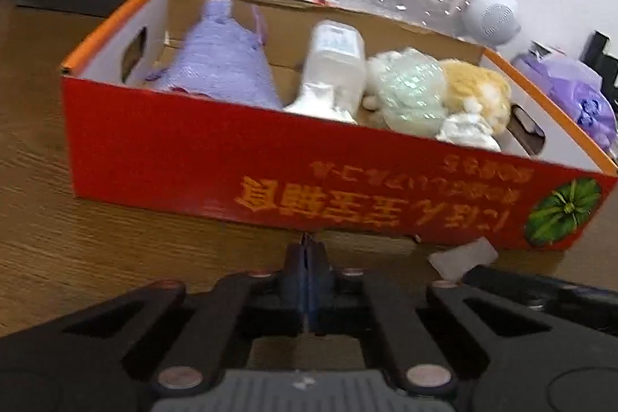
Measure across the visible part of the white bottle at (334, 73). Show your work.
Physical size ≈ 4.4 cm
Edge pixels: (303, 64), (365, 82)
Size in the image = √((365 − 303)² + (82 − 64)²) = 65 px
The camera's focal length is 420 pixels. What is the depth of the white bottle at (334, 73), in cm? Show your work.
Distance = focal length × physical size ÷ size in the image = 420 × 4.4 ÷ 65 = 28.4 cm
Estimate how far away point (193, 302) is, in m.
0.09
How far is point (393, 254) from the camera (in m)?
0.22
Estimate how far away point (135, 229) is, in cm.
18.9
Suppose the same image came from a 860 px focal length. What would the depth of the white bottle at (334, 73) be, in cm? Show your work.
Distance = focal length × physical size ÷ size in the image = 860 × 4.4 ÷ 65 = 58.2 cm
